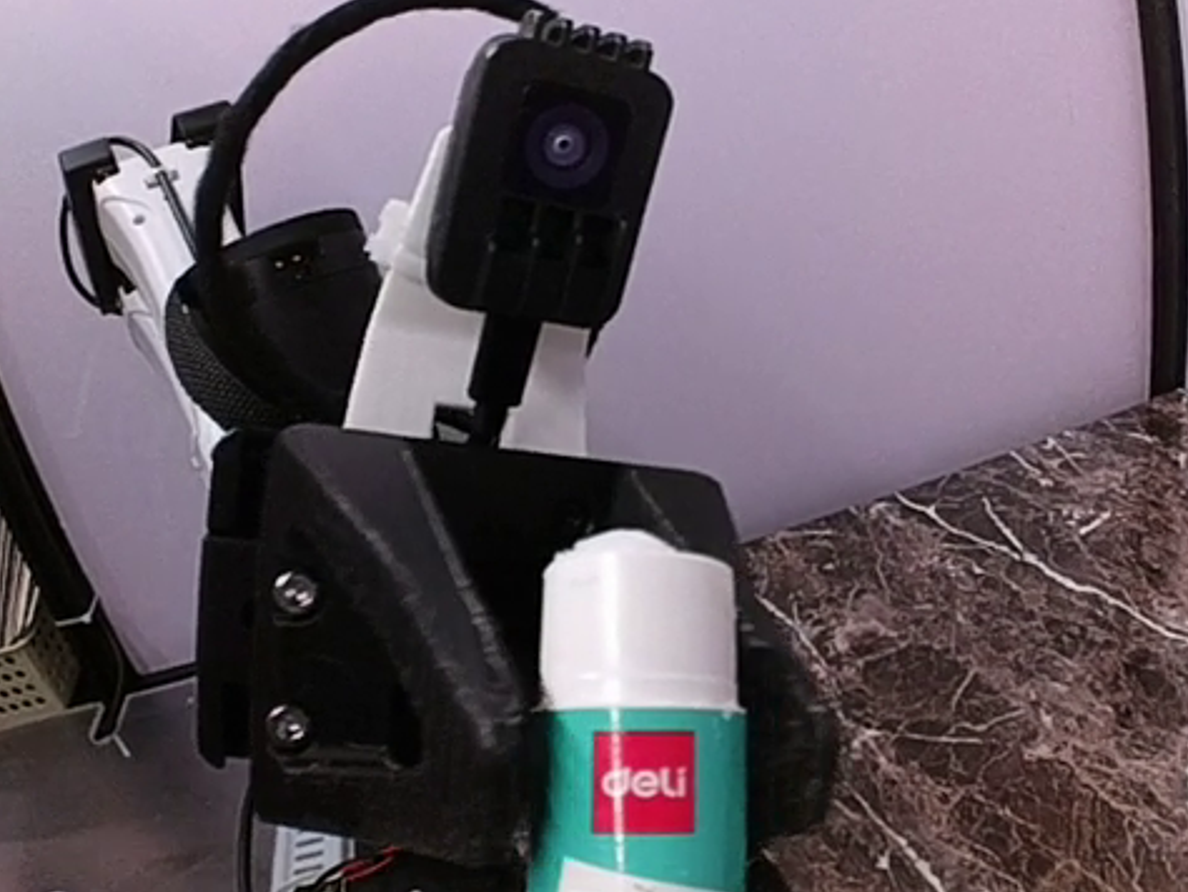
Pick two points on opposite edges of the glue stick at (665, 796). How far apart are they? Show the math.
Actual size ≈ 2.0 cm
Opposite edges: (542, 796), (743, 796)
Apparent size = 743 - 542 = 201 px
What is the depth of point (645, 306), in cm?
60.9
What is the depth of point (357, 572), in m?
0.10
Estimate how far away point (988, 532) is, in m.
0.59
